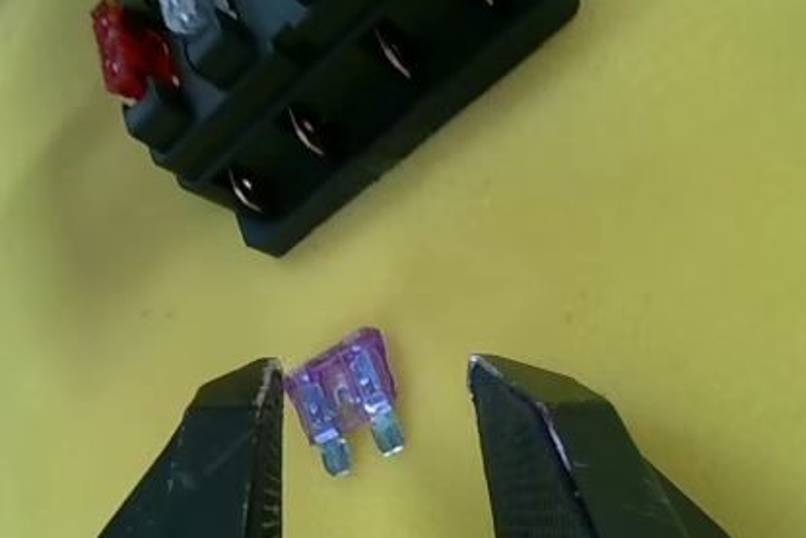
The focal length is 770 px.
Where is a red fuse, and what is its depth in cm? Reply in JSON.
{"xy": [136, 53], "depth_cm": 12.1}
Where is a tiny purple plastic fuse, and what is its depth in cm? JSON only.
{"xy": [342, 391], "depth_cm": 11.9}
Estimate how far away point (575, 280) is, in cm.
10.2
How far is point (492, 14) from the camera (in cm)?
10.5
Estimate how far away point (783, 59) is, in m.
0.089
